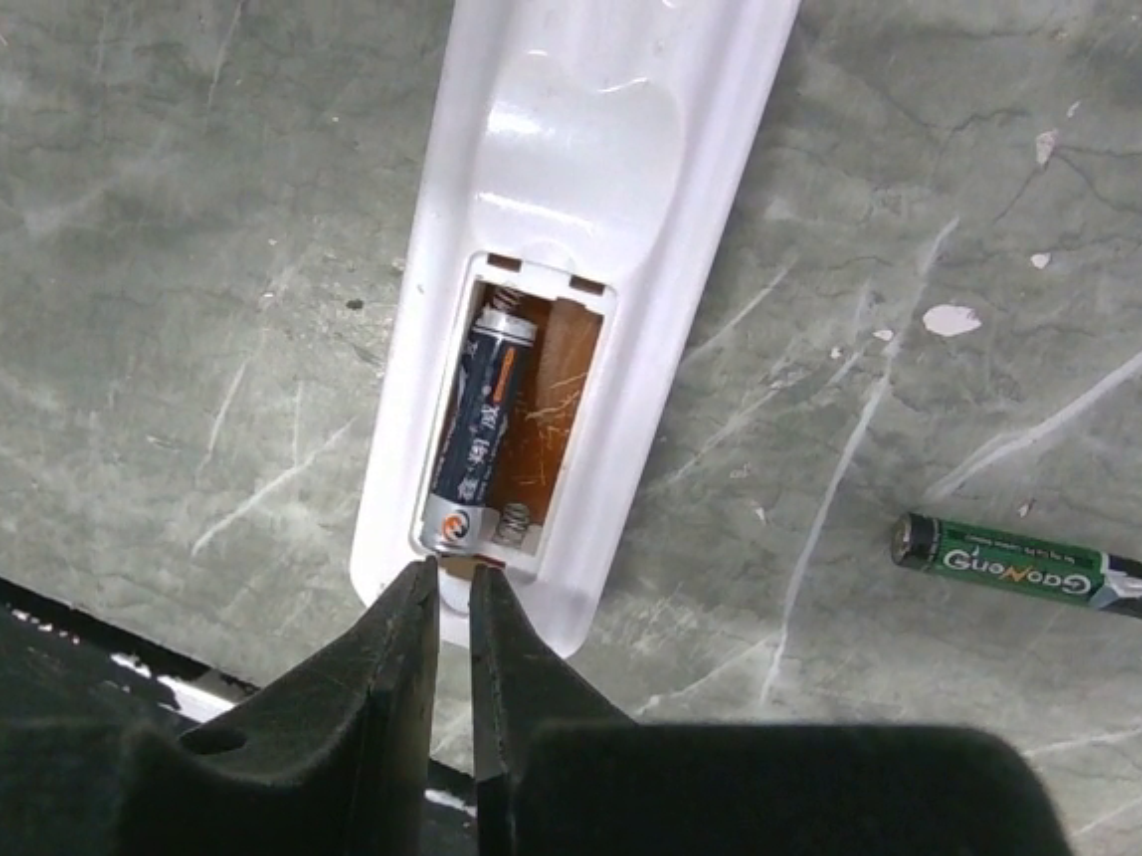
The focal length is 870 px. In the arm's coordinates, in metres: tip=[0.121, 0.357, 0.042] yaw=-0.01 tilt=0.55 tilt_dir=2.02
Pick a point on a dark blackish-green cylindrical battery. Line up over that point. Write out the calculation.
Dark blackish-green cylindrical battery: pixel (1075, 576)
Where the gripper would land: (497, 510)
Gap right in the image ≈ 0.103 m
Gap up in the image ≈ 0.002 m
Image right, in the arm's axes = (cos(yaw), sin(yaw)) = (cos(-0.01), sin(-0.01)) = (1.000, -0.010)
Image up, in the arm's axes = (-sin(yaw), cos(yaw)) = (0.010, 1.000)
Move = gap right × image right + gap up × image up = 0.103 × (1.000, -0.010) + 0.002 × (0.010, 1.000) = (0.103, 0.001) m
New position = tip + move = (0.121, 0.357) + (0.103, 0.001) = (0.224, 0.358) m
Length of the move = √(0.103² + 0.001²) = 0.103 m
Already lined up (within 0.02 m)? 0.103 ≥ 0.02, so no
